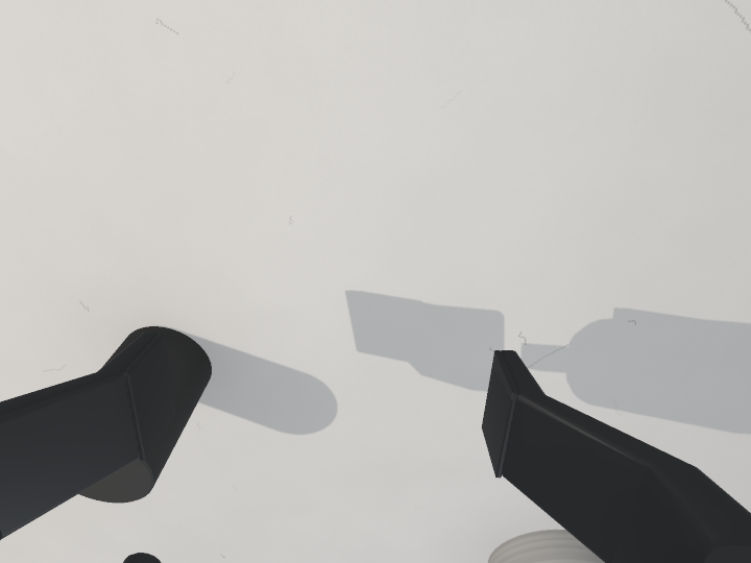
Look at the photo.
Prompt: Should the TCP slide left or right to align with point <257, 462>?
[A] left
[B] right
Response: A

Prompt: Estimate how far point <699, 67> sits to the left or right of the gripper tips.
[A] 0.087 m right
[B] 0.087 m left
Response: A

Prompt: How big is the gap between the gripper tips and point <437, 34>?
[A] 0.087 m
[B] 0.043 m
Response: A

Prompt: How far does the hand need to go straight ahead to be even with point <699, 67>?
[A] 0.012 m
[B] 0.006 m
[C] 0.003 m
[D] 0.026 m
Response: D

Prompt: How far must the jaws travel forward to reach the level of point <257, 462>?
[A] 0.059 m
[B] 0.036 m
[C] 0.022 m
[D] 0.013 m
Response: A

